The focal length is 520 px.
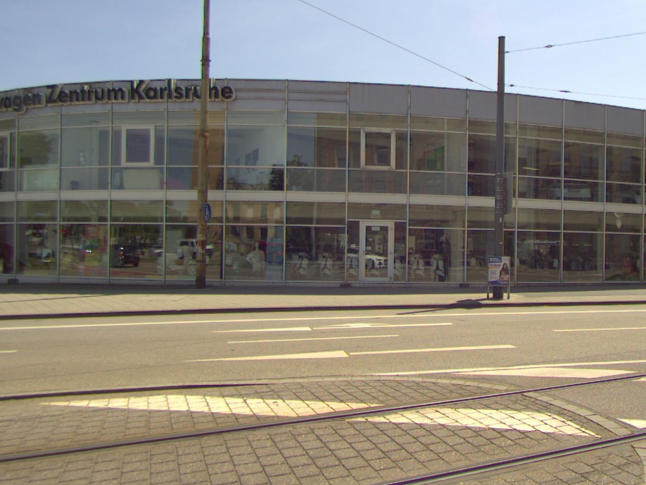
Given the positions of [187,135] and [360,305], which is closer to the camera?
[360,305]

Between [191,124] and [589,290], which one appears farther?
[191,124]

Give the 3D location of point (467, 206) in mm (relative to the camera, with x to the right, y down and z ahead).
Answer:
(5613, -1353, 19732)

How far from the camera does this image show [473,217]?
20322 mm

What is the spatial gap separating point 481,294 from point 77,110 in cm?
1600

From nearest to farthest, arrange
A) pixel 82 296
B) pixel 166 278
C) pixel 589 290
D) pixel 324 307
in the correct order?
pixel 324 307 < pixel 82 296 < pixel 589 290 < pixel 166 278

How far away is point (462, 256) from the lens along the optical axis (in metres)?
19.0

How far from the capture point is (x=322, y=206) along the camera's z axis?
2033 cm

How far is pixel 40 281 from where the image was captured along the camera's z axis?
20.8 metres

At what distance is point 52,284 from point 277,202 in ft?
26.4

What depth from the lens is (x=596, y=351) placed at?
7.12 meters

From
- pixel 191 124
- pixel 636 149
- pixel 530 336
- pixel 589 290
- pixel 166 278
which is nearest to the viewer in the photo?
pixel 530 336

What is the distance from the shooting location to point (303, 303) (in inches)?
554

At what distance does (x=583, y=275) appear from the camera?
805 inches

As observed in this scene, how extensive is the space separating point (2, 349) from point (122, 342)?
5.17ft

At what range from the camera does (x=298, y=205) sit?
20.3 meters

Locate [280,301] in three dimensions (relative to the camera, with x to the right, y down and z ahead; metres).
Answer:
(-1.09, 1.52, 14.25)

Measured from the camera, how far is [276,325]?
10642 millimetres

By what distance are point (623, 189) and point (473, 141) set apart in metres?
7.08

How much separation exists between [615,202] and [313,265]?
12590mm

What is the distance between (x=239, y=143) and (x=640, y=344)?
18.7 metres

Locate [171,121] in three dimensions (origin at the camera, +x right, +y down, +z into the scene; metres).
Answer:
(-5.31, -4.16, 19.73)

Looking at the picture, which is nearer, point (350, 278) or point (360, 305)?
point (360, 305)
